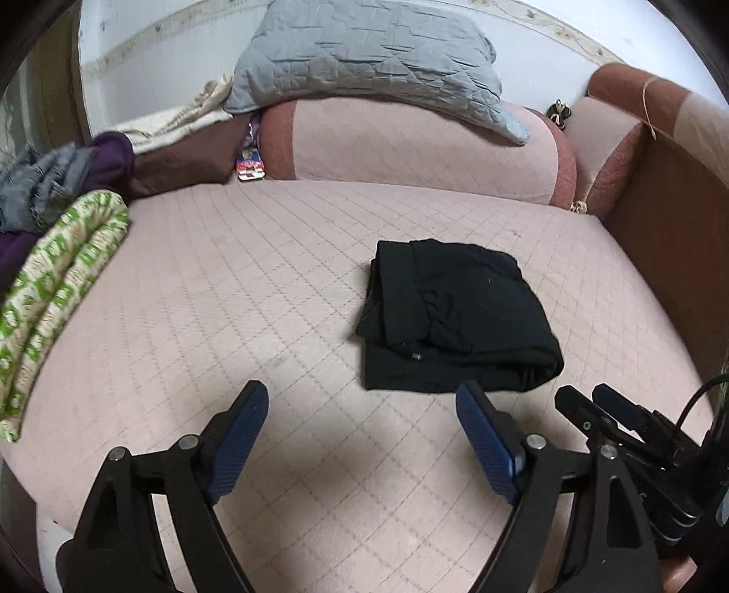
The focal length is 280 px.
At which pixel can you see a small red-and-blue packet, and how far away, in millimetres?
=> <249, 165>, 543 millimetres
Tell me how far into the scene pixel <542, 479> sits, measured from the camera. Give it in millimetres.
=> The camera is 54 millimetres from pixel <542, 479>.
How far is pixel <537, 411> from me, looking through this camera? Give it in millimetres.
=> It's 230 millimetres away.
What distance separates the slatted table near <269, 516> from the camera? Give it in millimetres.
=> No slatted table in view, so I can't say.
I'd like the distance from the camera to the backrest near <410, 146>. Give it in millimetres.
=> Roughly 516 millimetres from the viewpoint.
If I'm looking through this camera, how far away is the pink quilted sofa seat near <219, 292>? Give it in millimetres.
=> Looks like 317 millimetres.
